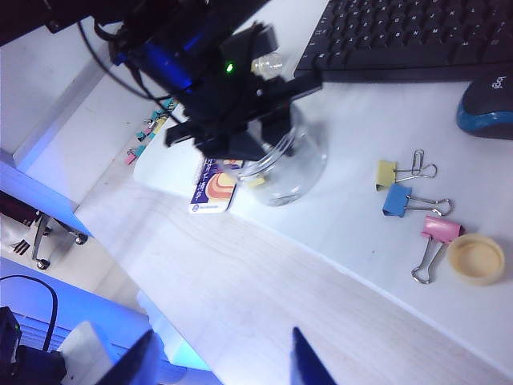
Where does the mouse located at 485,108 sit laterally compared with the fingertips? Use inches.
From here, 6.7 in right.

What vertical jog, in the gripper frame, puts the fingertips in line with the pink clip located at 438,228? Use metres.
Shift 0.080 m down.

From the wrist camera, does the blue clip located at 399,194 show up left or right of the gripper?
Right, as far as I can tell.

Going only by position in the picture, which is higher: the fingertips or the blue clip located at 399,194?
The blue clip located at 399,194 is higher in the picture.

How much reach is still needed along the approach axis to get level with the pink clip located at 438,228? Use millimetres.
153 mm along the approach axis.

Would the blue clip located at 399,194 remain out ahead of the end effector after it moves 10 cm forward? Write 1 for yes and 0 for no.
1

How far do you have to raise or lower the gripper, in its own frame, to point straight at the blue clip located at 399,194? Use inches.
Move the gripper 3.0 in down.

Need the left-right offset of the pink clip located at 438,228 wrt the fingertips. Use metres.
Should be 0.135 m right.

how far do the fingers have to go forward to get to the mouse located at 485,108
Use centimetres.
Close to 20.1 cm.

